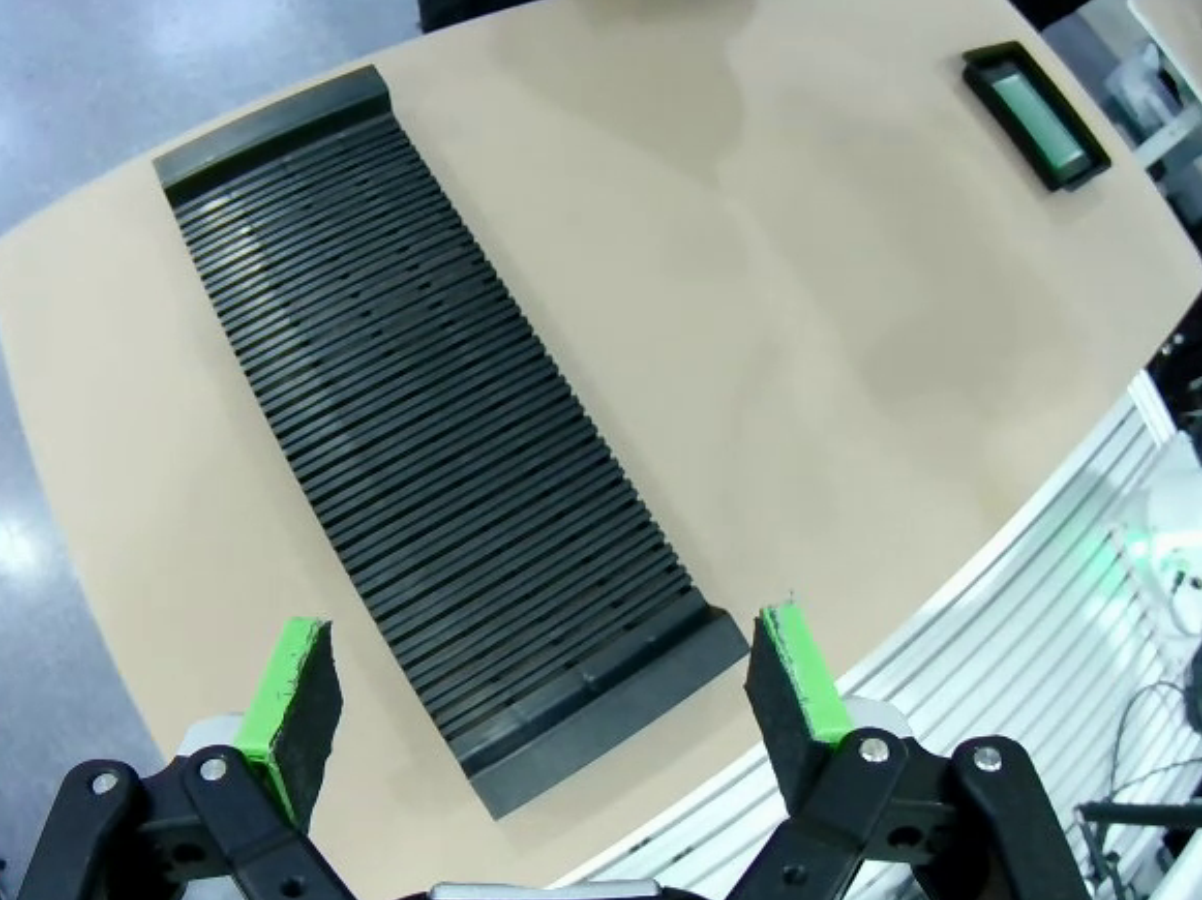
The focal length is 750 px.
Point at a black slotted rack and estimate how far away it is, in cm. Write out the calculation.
Position in the image: (536, 607)
Edge pixels: (308, 501), (545, 353)
Size in the image = √((545 − 308)² + (501 − 353)²) = 279 px
Actual size ≈ 17.6 cm
Depth = focal length × actual size ÷ size in the image = 750 × 17.6 ÷ 279 = 47.3 cm
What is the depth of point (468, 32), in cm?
58.9
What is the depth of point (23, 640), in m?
1.037
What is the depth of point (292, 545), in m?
0.442
